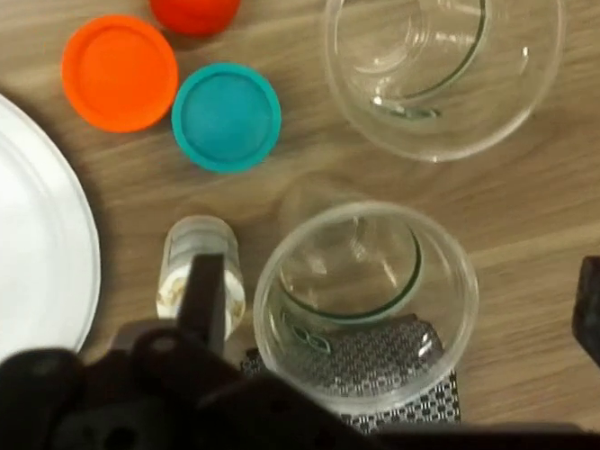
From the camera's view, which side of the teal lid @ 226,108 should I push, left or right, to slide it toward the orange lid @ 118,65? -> Right.
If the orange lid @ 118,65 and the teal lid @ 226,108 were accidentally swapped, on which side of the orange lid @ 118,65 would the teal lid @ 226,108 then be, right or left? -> Left.
